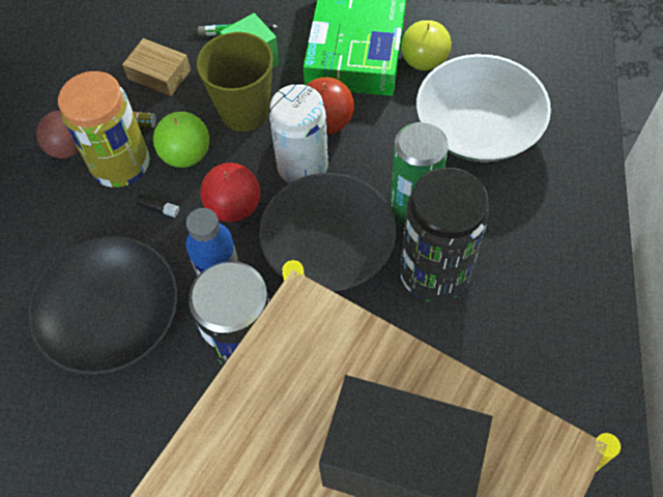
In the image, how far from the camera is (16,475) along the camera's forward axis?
0.77m

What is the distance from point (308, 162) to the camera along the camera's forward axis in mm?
872

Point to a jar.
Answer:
(442, 233)

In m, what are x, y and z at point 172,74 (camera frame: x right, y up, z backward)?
(-0.198, 0.218, -0.970)

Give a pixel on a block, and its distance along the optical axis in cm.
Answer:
[156, 66], 97.6 cm

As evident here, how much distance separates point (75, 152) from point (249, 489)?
58.6 cm

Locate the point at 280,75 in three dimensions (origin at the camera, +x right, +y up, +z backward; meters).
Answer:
(-0.066, 0.222, -1.000)

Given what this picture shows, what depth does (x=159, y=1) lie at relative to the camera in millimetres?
1067

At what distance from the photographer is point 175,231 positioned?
2.937ft

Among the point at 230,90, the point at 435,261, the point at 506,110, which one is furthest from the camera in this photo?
the point at 506,110

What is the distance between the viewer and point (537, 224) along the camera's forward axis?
88.8 cm

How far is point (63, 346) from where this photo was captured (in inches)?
32.21

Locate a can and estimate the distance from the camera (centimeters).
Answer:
[227,305], 72.9 centimeters

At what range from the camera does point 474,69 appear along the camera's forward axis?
0.95m

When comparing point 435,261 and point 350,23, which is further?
point 350,23

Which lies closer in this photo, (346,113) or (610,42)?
(346,113)

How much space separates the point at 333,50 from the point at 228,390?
0.58 meters

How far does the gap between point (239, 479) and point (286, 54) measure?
2.199 feet

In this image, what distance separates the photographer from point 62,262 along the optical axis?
0.85 m

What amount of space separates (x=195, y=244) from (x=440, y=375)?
336 millimetres
